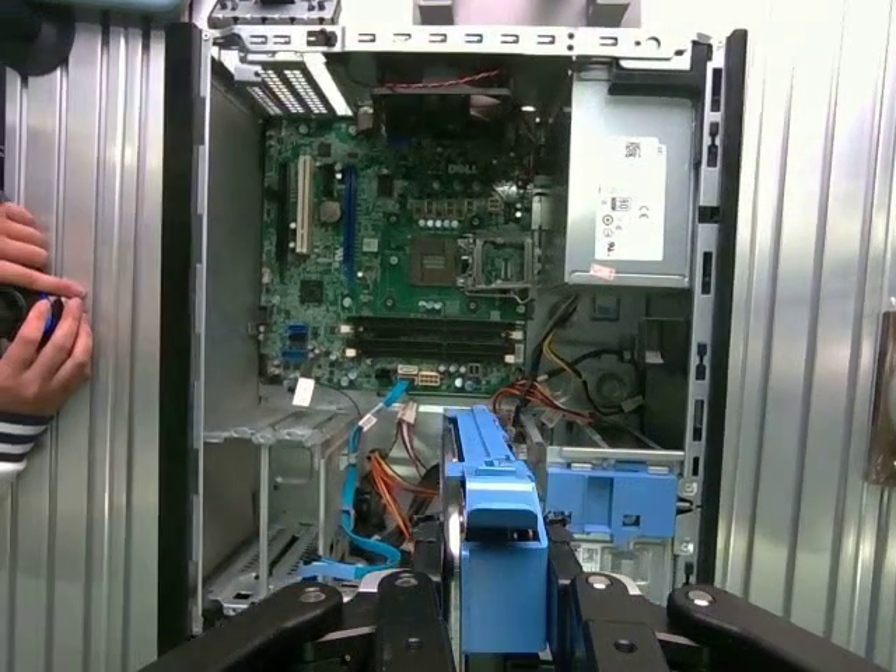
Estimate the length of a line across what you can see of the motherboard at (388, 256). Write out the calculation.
Real size ≈ 24.8 cm
Edges: (263, 250), (535, 264)
Size in pixels = √((535 − 263)² + (264 − 250)²) = 272 px
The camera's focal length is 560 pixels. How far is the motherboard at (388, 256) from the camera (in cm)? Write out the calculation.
Distance from the camera = focal length × real size ÷ size in pixels = 560 × 24.8 ÷ 272 = 51.1 cm
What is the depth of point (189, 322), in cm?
35.3
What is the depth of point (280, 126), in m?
0.501
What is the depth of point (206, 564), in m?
0.407
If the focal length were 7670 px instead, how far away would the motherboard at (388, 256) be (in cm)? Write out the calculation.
Distance from the camera = focal length × real size ÷ size in pixels = 7670 × 24.8 ÷ 272 = 699.3 cm
